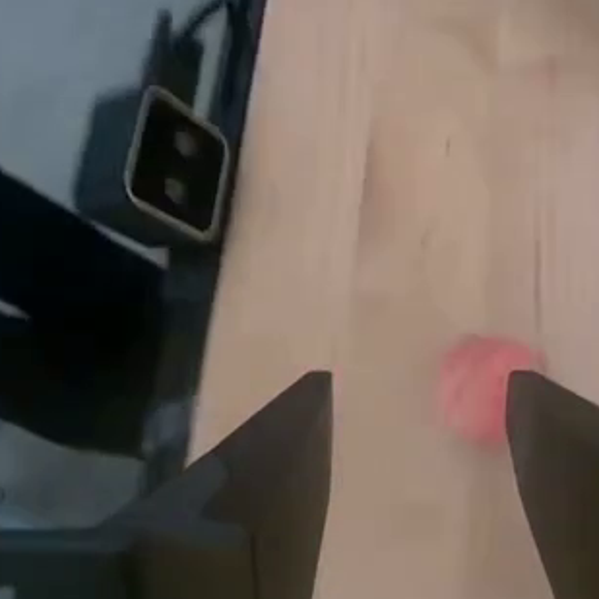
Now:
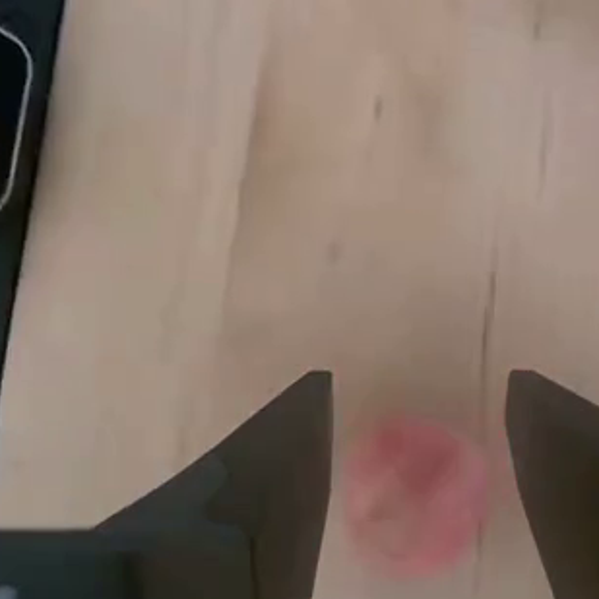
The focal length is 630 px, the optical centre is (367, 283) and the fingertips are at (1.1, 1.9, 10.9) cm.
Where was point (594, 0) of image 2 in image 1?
[588, 54]
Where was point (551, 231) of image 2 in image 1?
[575, 206]
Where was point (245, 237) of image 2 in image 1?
[365, 241]
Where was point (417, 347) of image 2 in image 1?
[486, 295]
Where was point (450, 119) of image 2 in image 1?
[497, 144]
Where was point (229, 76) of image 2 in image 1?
[350, 140]
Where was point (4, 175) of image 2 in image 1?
[211, 216]
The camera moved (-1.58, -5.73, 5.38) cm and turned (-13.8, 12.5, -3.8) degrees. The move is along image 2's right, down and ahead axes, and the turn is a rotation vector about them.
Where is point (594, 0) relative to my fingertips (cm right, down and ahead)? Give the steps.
In image 1: (588, 54)
Lens distortion: small
With the camera's turn undone = (588, 54) rotated by (13.8, -12.5, 3.8) degrees = (480, -106)
Shift in x = 480 - 594 = -114 px
Pixels from centre = 480 - 367 = 113 px
Depth = (focal length * move right - pixels from centre * move ahead) / shift = (630 * (-1.58) - 113 * 5.38) / (-114) = (-995.4 - 607.94) / (-114) = -1603.34 / (-114) = 14.1 cm
Right of the camera = (x - centre x) * depth / focal length = (594 - 367) * 14.1 / 630 = 5.1 cm
Down from the camera = (y - centre y) * depth / focal length = (0 - 283) * 14.1 / 630 = -6.3 cm
From the fingertips = (right, down, depth) - fingertips = (5.1, -6.3, 14.1) - (1.1, 1.9, 10.9) = (4.0, -8.2, 3.2) cm
Between the fingers? no
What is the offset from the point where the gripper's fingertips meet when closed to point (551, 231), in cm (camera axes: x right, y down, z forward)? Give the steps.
In image 1: (575, 206)
Lens distortion: small
With the camera's turn undone = (575, 206) rotated by (13.8, -12.5, 3.8) degrees = (447, 61)
Shift in y = 61 - 231 = -170 px
Pixels from centre = 61 - 283 = -222 px
Depth = (focal length * move down - pixels from centre * move ahead) / shift = (630 * (-5.73) - (-222) * 5.38) / (-170) = (-3609.9 - (-1194.36)) / (-170) = -2415.54 / (-170) = 14.2 cm
Right of the camera = (x - centre x) * depth / focal length = (551 - 367) * 14.2 / 630 = 4.1 cm
Down from the camera = (y - centre y) * depth / focal length = (231 - 283) * 14.2 / 630 = -1.2 cm
From the fingertips = (right, down, depth) - fingertips = (4.1, -1.2, 14.2) - (1.1, 1.9, 10.9) = (3.0, -3.1, 3.3) cm
Between the fingers? no
